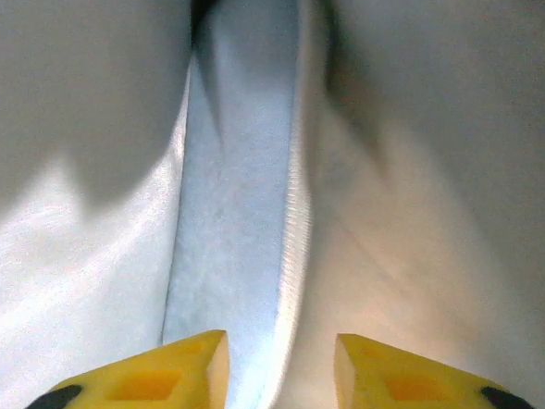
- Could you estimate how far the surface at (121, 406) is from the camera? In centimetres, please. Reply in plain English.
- It's about 5.8cm away.
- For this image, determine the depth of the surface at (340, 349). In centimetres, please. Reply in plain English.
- 8.4cm or so.
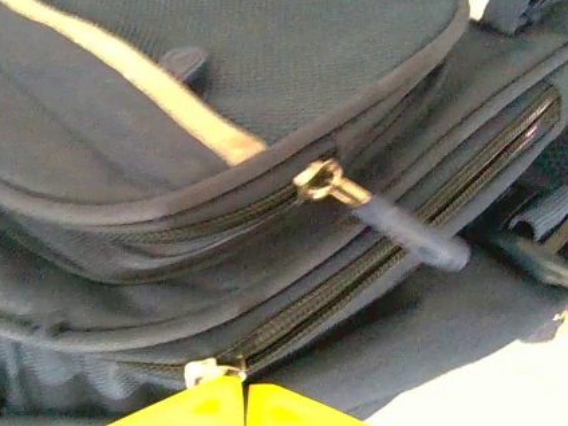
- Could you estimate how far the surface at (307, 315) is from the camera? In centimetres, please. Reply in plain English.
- It's about 13.1cm away.
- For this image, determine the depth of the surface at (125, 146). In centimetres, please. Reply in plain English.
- 12.7cm or so.
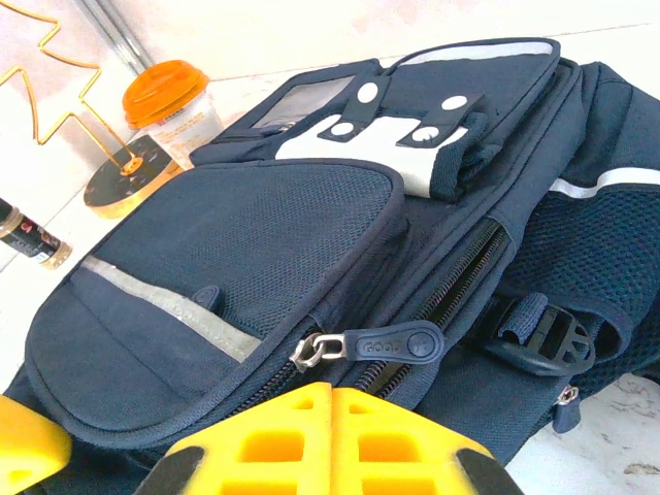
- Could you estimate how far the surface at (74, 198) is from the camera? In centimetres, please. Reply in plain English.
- It's about 59.6cm away.
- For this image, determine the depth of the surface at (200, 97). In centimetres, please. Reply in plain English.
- 42.9cm or so.
